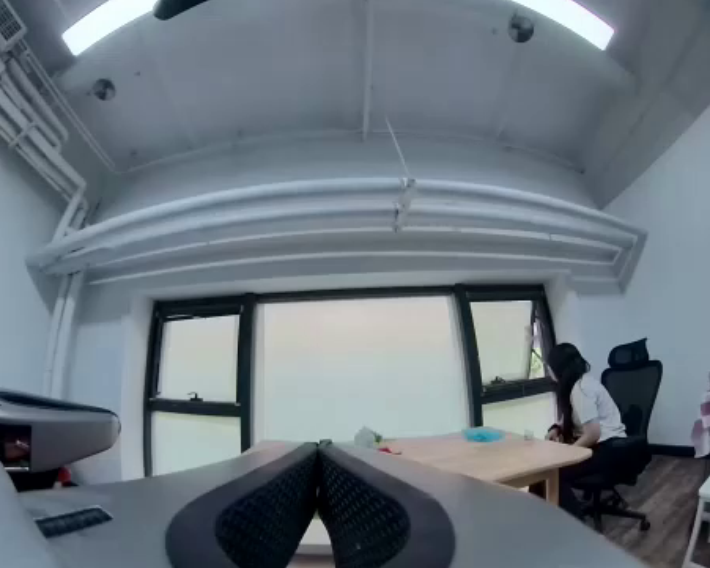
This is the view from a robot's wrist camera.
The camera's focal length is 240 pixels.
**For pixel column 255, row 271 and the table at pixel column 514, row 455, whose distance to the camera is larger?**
Pixel column 255, row 271.

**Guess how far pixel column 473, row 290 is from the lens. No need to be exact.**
It's roughly 1.9 metres from the lens.

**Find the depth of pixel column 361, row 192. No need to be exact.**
Somewhere near 1.2 metres.

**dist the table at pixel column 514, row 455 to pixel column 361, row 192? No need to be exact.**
Around 1.3 metres, point to point.

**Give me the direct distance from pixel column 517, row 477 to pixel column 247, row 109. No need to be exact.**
Around 2.7 metres, point to point.

